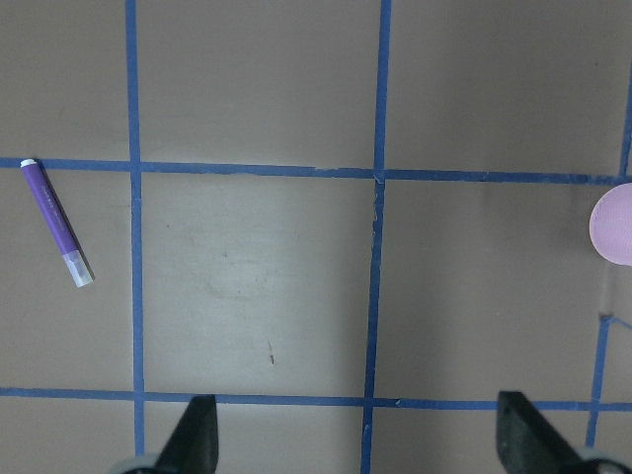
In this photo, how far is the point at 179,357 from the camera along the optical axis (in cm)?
49.2

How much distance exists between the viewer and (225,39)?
0.43 metres

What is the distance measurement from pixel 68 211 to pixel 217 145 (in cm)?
16.5

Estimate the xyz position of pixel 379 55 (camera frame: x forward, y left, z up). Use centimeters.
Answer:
(43.8, -5.2, 17.1)

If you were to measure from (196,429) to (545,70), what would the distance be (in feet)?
1.50

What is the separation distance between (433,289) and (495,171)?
0.443 ft

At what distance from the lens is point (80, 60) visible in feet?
1.43

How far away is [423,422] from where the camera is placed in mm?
511

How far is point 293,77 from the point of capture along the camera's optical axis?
17.34 inches

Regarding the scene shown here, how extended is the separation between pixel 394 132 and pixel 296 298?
195 millimetres

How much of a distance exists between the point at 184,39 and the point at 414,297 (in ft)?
1.11

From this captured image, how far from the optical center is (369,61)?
438mm

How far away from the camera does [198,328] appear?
19.14 inches

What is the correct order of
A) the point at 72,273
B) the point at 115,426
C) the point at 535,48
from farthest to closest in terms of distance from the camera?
the point at 115,426 → the point at 72,273 → the point at 535,48

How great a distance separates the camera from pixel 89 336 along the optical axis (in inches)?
19.14

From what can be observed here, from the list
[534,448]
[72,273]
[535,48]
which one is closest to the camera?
[534,448]

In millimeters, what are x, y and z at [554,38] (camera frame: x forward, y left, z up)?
(435, -218, 187)

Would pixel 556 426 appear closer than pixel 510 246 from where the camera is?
No

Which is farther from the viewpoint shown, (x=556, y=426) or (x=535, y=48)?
(x=556, y=426)

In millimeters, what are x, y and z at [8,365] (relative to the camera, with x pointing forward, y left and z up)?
(491, 338, -139)

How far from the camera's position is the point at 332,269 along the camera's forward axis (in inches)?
18.74

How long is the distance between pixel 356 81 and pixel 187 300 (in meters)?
0.28

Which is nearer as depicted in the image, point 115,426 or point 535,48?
point 535,48
